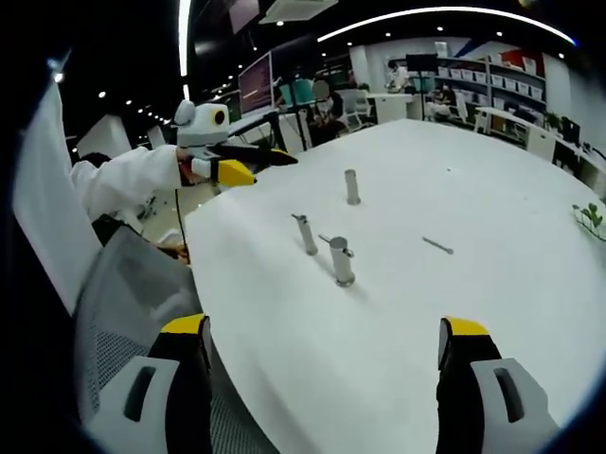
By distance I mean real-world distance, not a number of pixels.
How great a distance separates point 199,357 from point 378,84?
20.038 ft

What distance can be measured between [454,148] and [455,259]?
0.519m

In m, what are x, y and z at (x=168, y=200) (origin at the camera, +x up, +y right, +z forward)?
(0.671, -3.199, 3.429)

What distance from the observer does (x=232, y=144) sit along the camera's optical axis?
0.292 metres

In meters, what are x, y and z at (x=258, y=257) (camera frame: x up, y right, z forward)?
(-0.043, -0.092, 0.312)

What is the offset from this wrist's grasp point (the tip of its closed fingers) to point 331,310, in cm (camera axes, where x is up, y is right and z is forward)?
(-2.9, 1.4, 9.1)

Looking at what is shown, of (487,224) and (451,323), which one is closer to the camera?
(451,323)

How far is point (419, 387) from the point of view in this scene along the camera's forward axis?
0.124 metres

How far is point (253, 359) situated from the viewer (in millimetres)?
182

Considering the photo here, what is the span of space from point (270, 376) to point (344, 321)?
103 mm

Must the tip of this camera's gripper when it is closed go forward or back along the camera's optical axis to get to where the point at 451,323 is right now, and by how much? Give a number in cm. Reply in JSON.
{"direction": "back", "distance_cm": 4.7}

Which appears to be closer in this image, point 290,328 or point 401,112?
point 290,328

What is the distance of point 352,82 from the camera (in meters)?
4.402

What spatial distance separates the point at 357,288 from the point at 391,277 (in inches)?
1.79

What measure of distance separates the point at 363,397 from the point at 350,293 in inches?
4.89

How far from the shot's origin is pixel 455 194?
1.081ft

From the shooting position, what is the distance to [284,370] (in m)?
0.169

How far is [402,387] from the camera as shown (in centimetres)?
13.0

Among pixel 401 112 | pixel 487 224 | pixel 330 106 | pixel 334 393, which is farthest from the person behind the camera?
pixel 401 112

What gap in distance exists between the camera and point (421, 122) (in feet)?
2.786

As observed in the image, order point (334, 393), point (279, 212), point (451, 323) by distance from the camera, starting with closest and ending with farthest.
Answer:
point (451, 323) → point (334, 393) → point (279, 212)

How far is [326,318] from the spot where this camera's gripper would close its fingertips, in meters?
0.093

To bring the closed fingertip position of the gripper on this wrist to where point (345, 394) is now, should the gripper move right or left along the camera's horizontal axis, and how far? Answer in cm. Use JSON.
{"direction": "right", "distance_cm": 2.3}

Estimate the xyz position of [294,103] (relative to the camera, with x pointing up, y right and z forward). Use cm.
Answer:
(128.4, -21.2, 171.4)

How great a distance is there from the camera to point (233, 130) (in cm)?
58.6

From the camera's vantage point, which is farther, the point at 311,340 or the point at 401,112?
the point at 401,112

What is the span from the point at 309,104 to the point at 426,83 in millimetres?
2666
